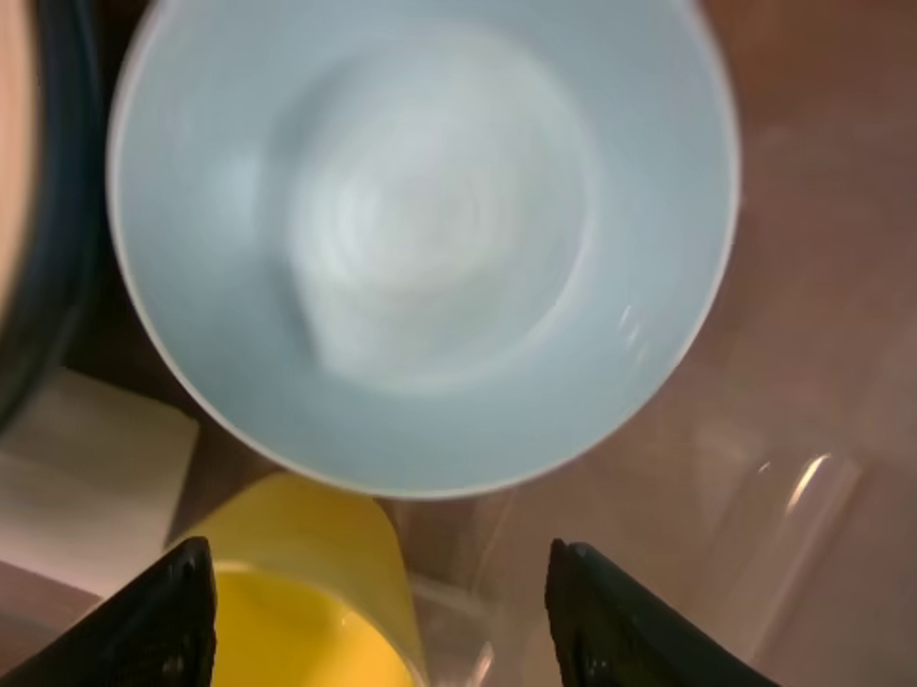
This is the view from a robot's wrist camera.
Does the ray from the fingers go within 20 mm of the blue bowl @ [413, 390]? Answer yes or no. Yes.
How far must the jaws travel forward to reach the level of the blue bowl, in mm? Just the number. 71
